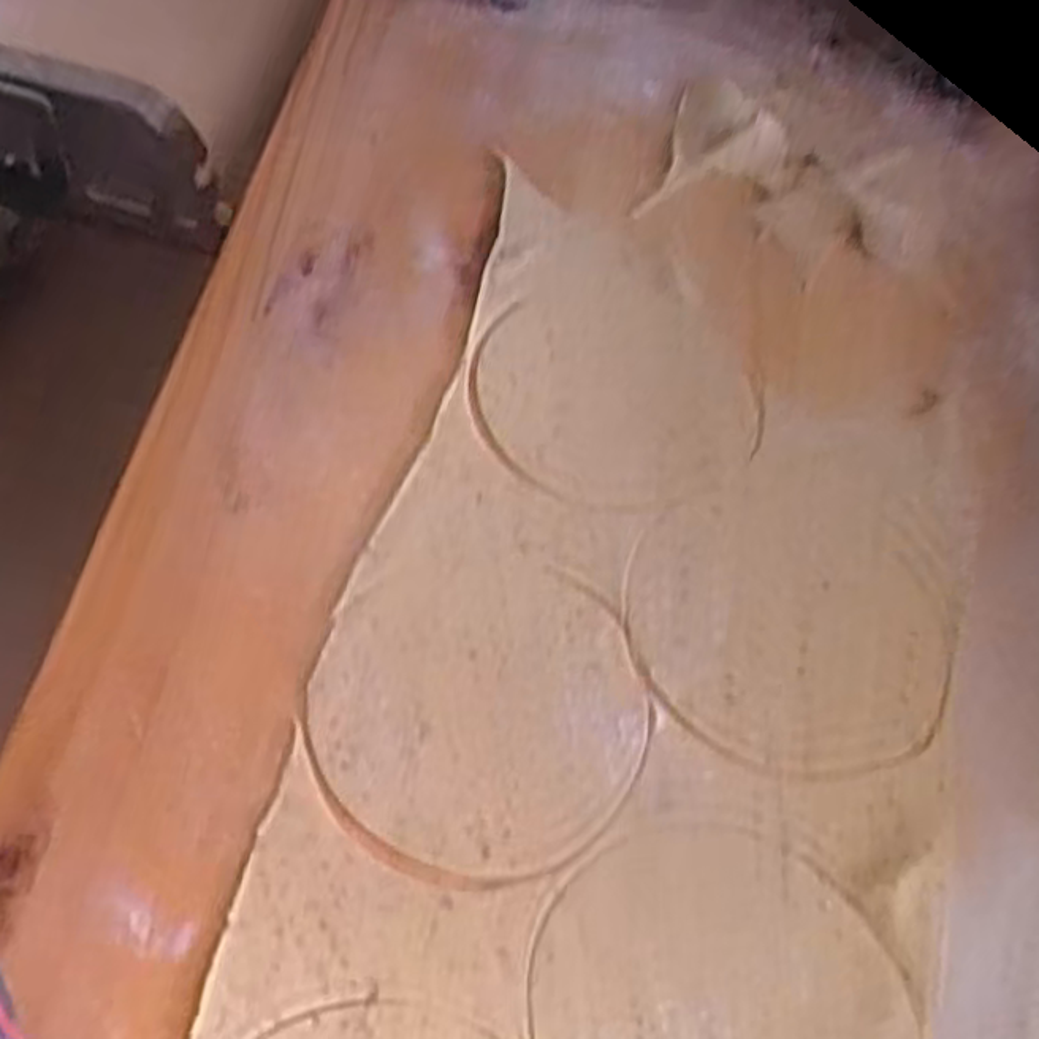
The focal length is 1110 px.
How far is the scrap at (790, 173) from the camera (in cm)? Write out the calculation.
Opposite edges: (671, 139), (912, 240)
Real size ≈ 14.7 cm
Apparent size = √((912 − 671)² + (240 − 139)²) = 261 px
Distance = focal length × real size / apparent size = 1110 × 14.7 / 261 = 62.5 cm
